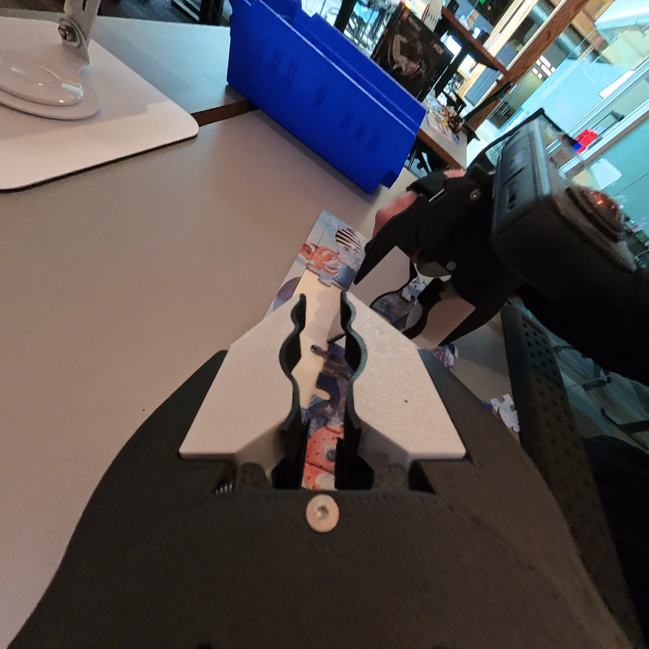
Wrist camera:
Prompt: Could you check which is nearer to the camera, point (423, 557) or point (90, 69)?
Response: That's point (423, 557).

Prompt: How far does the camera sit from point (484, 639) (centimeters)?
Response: It's roughly 3.7 centimetres from the lens.

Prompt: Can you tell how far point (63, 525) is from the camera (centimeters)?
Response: I'd estimate 12.0 centimetres.

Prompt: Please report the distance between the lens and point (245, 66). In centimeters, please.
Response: I'd estimate 37.2 centimetres.

